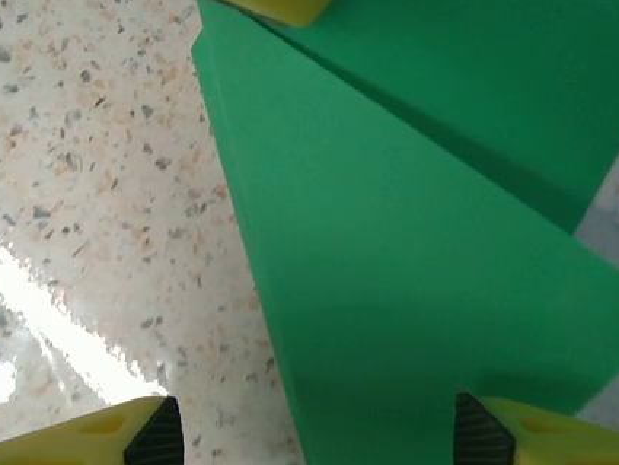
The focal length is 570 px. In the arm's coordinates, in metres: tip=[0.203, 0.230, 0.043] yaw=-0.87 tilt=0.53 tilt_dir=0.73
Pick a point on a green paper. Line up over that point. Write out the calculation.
Green paper: at (414, 287)
Where the gripper would land: (321, 388)
Gap right in the picture: about 0.019 m
Gap up in the picture: about 0.021 m
Picture right, in the arm's axes = (cos(yaw), sin(yaw)) = (cos(-0.87), sin(-0.87)) = (0.645, -0.764)
Picture up, in the arm's axes = (-sin(yaw), cos(yaw)) = (0.764, 0.645)
Move = gap right * picture right + gap up * picture up = 0.019 * (0.645, -0.764) + 0.021 * (0.764, 0.645) = (0.028, -0.001) m
Goal = tip + move = (0.203, 0.230) + (0.028, -0.001) = (0.231, 0.229) m
Length of the move = sqrt(0.028^2 + (-0.001)^2) = 0.028 m
Lined up before the move (within 0.02 m)? 0.028 >= 0.02, so no
